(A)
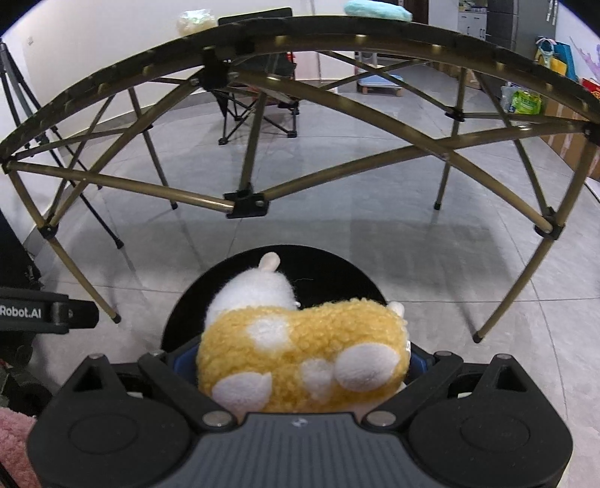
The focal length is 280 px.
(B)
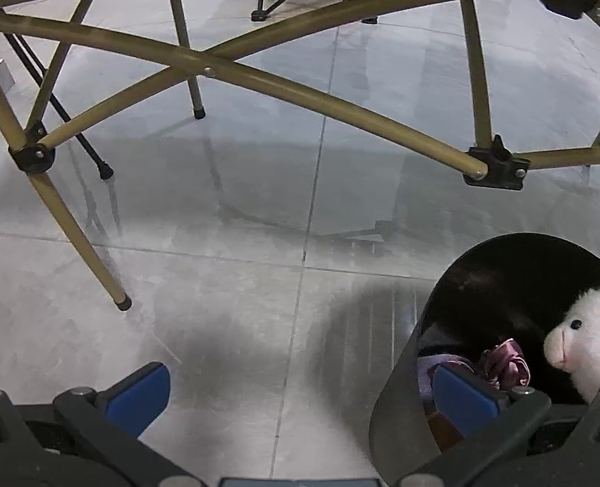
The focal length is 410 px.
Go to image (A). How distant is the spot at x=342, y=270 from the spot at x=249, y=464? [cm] 25.0cm
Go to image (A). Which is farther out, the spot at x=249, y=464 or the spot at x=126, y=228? the spot at x=126, y=228
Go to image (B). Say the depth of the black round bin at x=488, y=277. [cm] 31.7cm
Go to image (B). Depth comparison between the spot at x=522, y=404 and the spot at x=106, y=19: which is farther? the spot at x=106, y=19
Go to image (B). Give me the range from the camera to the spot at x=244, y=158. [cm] 71.3cm
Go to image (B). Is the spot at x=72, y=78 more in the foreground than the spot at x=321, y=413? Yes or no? no
